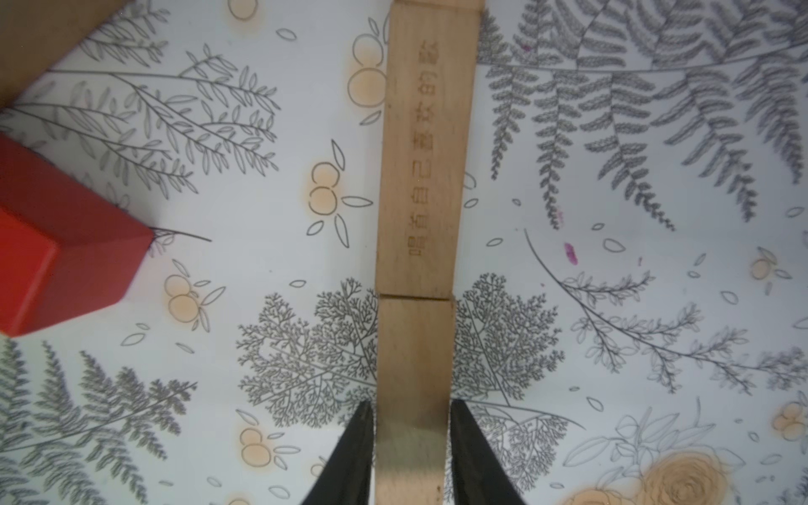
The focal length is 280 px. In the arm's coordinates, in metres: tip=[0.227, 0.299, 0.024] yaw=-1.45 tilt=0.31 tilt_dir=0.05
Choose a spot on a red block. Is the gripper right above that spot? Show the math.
Red block: pixel (74, 246)
Where the gripper would land: (409, 415)
Gap right in the image ≈ -0.087 m
Gap up in the image ≈ 0.055 m
Image right, in the arm's axes = (cos(yaw), sin(yaw)) = (cos(-1.45), sin(-1.45)) = (0.121, -0.993)
Image up, in the arm's axes = (-sin(yaw), cos(yaw)) = (0.993, 0.121)
Move = gap right × image right + gap up × image up = -0.087 × (0.121, -0.993) + 0.055 × (0.993, 0.121) = (0.044, 0.093) m
New position = tip + move = (0.227, 0.299) + (0.044, 0.093) = (0.271, 0.392) m
Distance to move = √(0.044² + 0.093²) = 0.103 m
Lined up (within 0.02 m)? 0.103 ≥ 0.02, so no
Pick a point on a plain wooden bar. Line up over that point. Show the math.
Plain wooden bar: pixel (416, 323)
Where the gripper would land: (409, 415)
Gap right in the image ≈ 0.003 m
Gap up in the image ≈ 0.031 m
Image right, in the arm's axes = (cos(yaw), sin(yaw)) = (cos(-1.45), sin(-1.45)) = (0.121, -0.993)
Image up, in the arm's axes = (-sin(yaw), cos(yaw)) = (0.993, 0.121)
Move = gap right × image right + gap up × image up = 0.003 × (0.121, -0.993) + 0.031 × (0.993, 0.121) = (0.031, 0.001) m
New position = tip + move = (0.227, 0.299) + (0.031, 0.001) = (0.258, 0.300) m
Distance to move = √(0.031² + 0.001²) = 0.031 m
Lined up already (within 0.02 m)? 0.031 ≥ 0.02, so no
